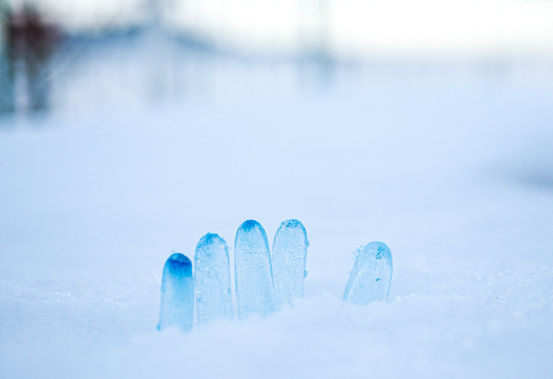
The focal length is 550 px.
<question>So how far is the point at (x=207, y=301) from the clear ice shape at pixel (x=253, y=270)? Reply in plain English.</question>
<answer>distance from the point at (x=207, y=301) to the clear ice shape at pixel (x=253, y=270) is roughly 4.1 cm</answer>
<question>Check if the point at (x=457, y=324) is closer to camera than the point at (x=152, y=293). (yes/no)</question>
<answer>yes</answer>
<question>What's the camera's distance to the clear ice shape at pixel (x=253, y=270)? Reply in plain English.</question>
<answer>The scene depth at the clear ice shape at pixel (x=253, y=270) is 40.7 cm.</answer>
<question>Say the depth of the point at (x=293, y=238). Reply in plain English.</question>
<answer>The distance from the camera to the point at (x=293, y=238) is 42.1 cm.</answer>
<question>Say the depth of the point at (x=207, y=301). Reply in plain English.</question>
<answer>In this image, the depth of the point at (x=207, y=301) is roughly 40.6 cm.</answer>
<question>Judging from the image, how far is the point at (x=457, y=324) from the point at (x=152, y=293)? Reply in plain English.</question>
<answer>Measured in 3D, the distance from the point at (x=457, y=324) to the point at (x=152, y=293) is 24.6 cm.</answer>
